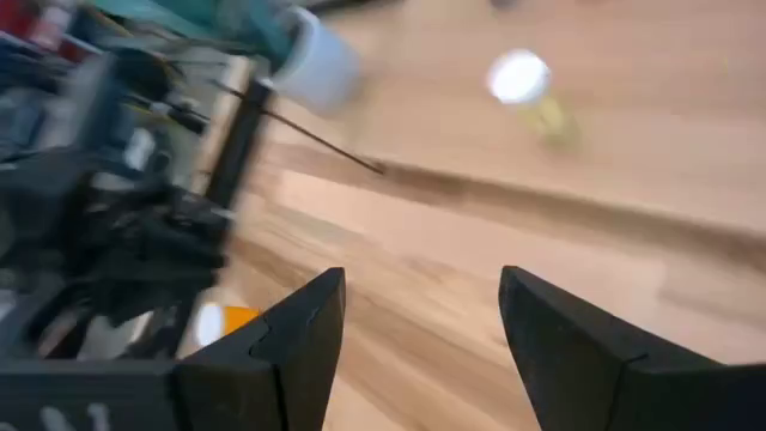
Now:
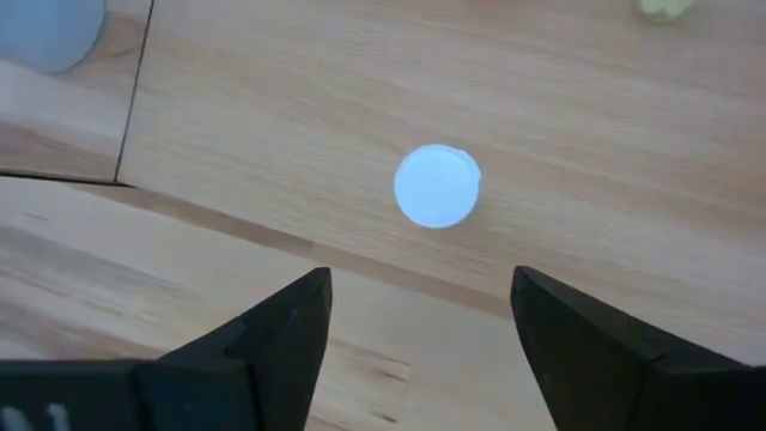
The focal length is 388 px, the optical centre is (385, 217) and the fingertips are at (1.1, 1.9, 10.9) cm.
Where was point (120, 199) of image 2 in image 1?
[343, 181]
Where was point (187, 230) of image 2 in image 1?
[380, 198]
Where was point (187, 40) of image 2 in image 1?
[399, 70]
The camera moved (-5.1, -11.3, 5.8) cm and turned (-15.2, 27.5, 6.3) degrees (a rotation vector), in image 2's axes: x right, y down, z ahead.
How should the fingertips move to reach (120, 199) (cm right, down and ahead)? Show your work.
Match in image 1: (343, 181)
Lens distortion: small
With the camera's turn undone = (343, 181) rotated by (15.2, -27.5, -6.3) degrees = (102, 69)
Disparity in y = 69 − 199 = -130 px
Pixels from centre = 69 − 217 = -148 px
Depth = (focal length × move down − pixels from centre × move ahead) ÷ disparity = (388 × (-11.3) − (-148) × 5.8) ÷ (-130) = (-4384.4 − (-858.4)) ÷ (-130) = -3526 ÷ (-130) = 27.1 cm
Right of the camera ≈ -18.7 cm
Down from the camera ≈ -1.3 cm
From the fingertips = (right, down, depth) − fingertips = (-18.7, -1.3, 27.1) − (1.1, 1.9, 10.9) = (-19.8, -3.2, 16.2) cm
Would the fingertips close on that exact spot? no
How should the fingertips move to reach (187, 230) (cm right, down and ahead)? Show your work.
Match in image 1: (380, 198)
Lens distortion: small
With the camera's turn undone = (380, 198) rotated by (15.2, -27.5, -6.3) degrees = (160, 91)
Disparity in y = 91 − 230 = -139 px
Pixels from centre = 91 − 217 = -126 px
Depth = (focal length × move down − pixels from centre × move ahead) ÷ disparity = (388 × (-11.3) − (-126) × 5.8) ÷ (-139) = (-4384.4 − (-730.8)) ÷ (-139) = -3653.6 ÷ (-139) = 26.3 cm
Right of the camera = (x − centre x) × depth ÷ focal length = (187 − 385) × 26.3 ÷ 388 = -13.4 cm
Down from the camera = (y − centre y) × depth ÷ focal length = (230 − 217) × 26.3 ÷ 388 = 0.9 cm
From the fingertips = (right, down, depth) − fingertips = (-13.4, 0.9, 26.3) − (1.1, 1.9, 10.9) = (-14.5, -1.0, 15.4) cm
Would the fingertips close on that exact spot? no
